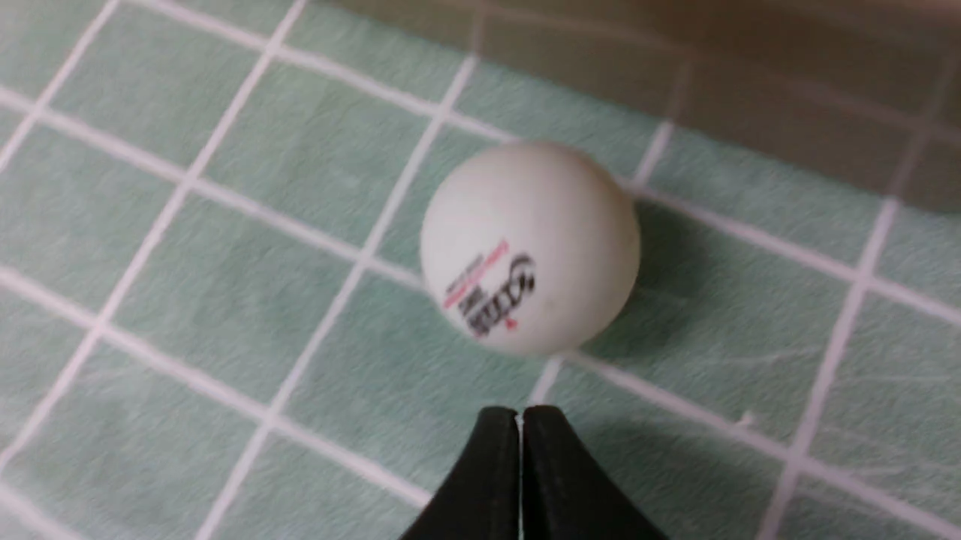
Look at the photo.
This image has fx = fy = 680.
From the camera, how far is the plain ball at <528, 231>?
I'd estimate 111 millimeters.
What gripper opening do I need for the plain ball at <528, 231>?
Something like 39 millimeters.
